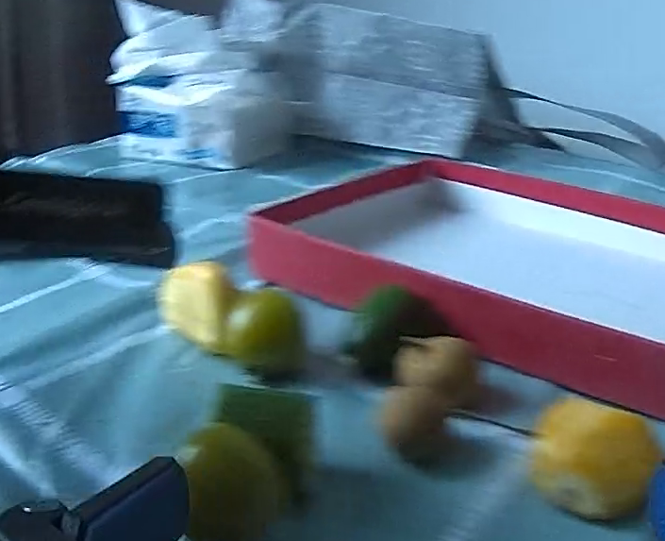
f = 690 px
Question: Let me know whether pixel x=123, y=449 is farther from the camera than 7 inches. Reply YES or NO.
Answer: YES.

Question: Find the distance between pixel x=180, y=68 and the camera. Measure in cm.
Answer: Roughly 59.9 centimeters.

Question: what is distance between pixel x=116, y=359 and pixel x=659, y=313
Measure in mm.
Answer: 271 millimeters

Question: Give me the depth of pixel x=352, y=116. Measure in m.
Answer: Approximately 0.645 meters.

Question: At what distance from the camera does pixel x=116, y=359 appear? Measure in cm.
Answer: Roughly 30.2 centimeters.

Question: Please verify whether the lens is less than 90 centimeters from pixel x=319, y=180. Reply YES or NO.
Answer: YES.

